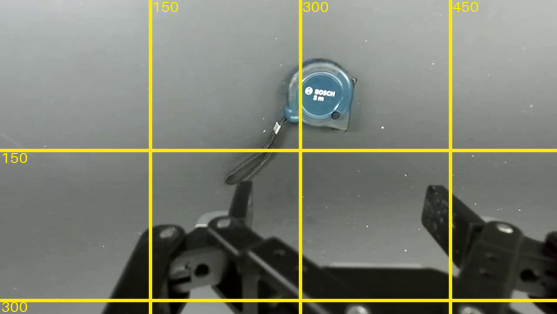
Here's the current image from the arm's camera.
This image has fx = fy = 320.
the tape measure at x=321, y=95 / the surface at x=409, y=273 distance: 21.1 centimeters
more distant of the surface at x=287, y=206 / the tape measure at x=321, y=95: the surface at x=287, y=206
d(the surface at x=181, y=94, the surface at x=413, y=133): 23.9 centimeters
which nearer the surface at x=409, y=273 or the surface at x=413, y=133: the surface at x=409, y=273
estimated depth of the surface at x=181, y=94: 32.1 centimeters
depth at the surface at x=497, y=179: 34.2 centimeters
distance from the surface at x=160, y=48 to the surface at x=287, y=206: 20.8 centimeters
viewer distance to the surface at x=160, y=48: 30.7 centimeters
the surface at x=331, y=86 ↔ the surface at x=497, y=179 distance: 21.4 centimeters
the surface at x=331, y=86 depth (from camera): 28.2 centimeters
